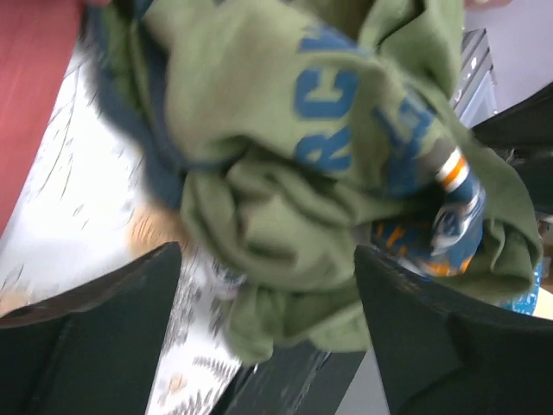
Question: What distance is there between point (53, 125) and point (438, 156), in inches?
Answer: 6.7

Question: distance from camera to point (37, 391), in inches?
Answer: 2.5

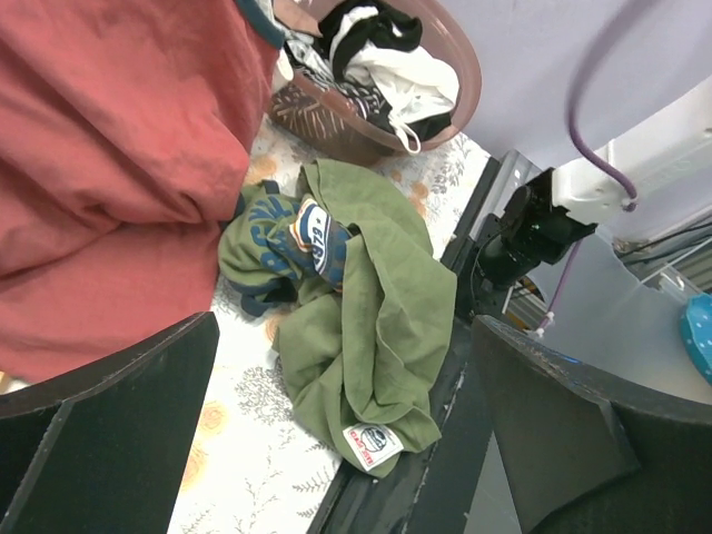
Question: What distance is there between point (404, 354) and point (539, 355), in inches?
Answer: 11.6

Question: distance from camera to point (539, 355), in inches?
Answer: 4.0

